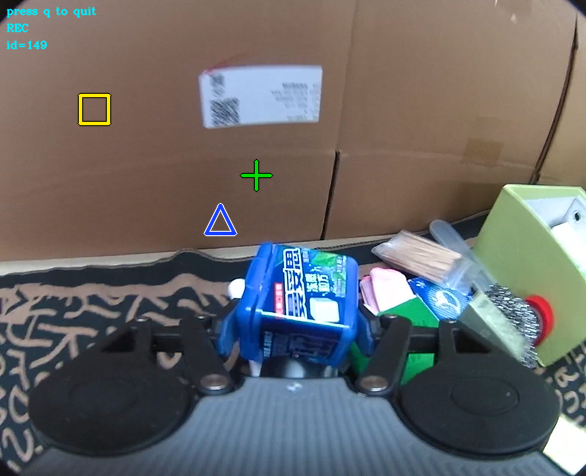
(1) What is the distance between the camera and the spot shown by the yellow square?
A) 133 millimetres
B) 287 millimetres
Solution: A) 133 millimetres
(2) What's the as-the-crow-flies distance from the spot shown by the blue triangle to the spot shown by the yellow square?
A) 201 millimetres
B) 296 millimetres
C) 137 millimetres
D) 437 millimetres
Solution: C) 137 millimetres
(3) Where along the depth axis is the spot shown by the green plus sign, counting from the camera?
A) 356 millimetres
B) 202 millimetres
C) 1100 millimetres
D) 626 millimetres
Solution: B) 202 millimetres
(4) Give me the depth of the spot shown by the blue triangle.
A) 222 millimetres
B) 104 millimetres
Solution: A) 222 millimetres
